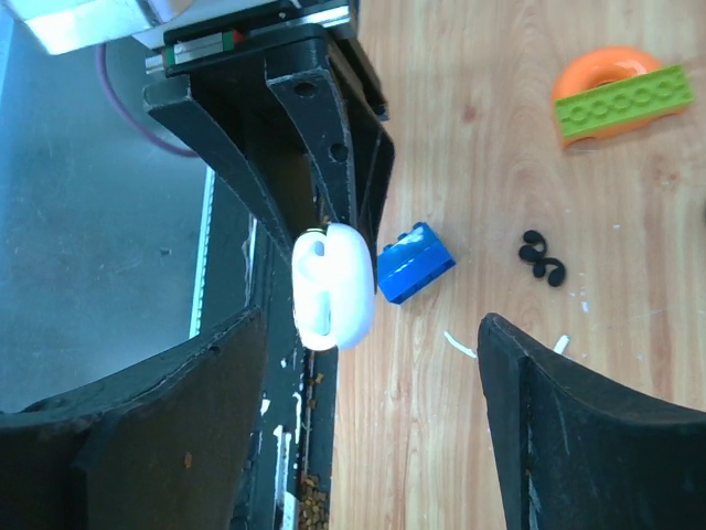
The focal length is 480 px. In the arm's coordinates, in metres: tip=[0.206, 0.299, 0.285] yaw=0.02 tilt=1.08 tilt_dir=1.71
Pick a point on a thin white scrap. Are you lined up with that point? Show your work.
Thin white scrap: at (464, 350)
Going straight down, the gripper lands at: (459, 340)
Offset right in the image ≈ 0.004 m
Offset up in the image ≈ -0.009 m
Image right, in the arm's axes = (cos(yaw), sin(yaw)) = (cos(0.02), sin(0.02)) = (1.000, 0.020)
Image up, in the arm's axes = (-sin(yaw), cos(yaw)) = (-0.020, 1.000)
Move = offset right * image right + offset up * image up = 0.004 * (1.000, 0.020) + (-0.009) * (-0.020, 1.000) = (0.004, -0.009) m
Target = tip + move = (0.206, 0.299) + (0.004, -0.009) = (0.210, 0.290) m
Distance to move = sqrt(0.004^2 + (-0.009)^2) = 0.010 m
Lined up (within 0.02 m)? 0.010 < 0.02, so yes
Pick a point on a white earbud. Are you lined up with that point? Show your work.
White earbud: at (331, 262)
Going straight down, the gripper lands at: (459, 340)
Offset right in the image ≈ -0.027 m
Offset up in the image ≈ 0.027 m
Image right, in the arm's axes = (cos(yaw), sin(yaw)) = (cos(0.02), sin(0.02)) = (1.000, 0.020)
Image up, in the arm's axes = (-sin(yaw), cos(yaw)) = (-0.020, 1.000)
Move = offset right * image right + offset up * image up = -0.027 * (1.000, 0.020) + 0.027 * (-0.020, 1.000) = (-0.028, 0.026) m
Target = tip + move = (0.206, 0.299) + (-0.028, 0.026) = (0.178, 0.325) m
Distance to move = sqrt((-0.028)^2 + 0.026^2) = 0.038 m
Lined up (within 0.02 m)? 0.038 >= 0.02, so no
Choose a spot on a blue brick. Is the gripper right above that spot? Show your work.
Blue brick: at (416, 260)
Going straight down, the gripper lands at: (459, 340)
Offset right in the image ≈ -0.031 m
Offset up in the image ≈ 0.066 m
Image right, in the arm's axes = (cos(yaw), sin(yaw)) = (cos(0.02), sin(0.02)) = (1.000, 0.020)
Image up, in the arm's axes = (-sin(yaw), cos(yaw)) = (-0.020, 1.000)
Move = offset right * image right + offset up * image up = -0.031 * (1.000, 0.020) + 0.066 * (-0.020, 1.000) = (-0.032, 0.065) m
Target = tip + move = (0.206, 0.299) + (-0.032, 0.065) = (0.174, 0.364) m
Distance to move = sqrt((-0.032)^2 + 0.065^2) = 0.072 m
Lined up (within 0.02 m)? 0.072 >= 0.02, so no
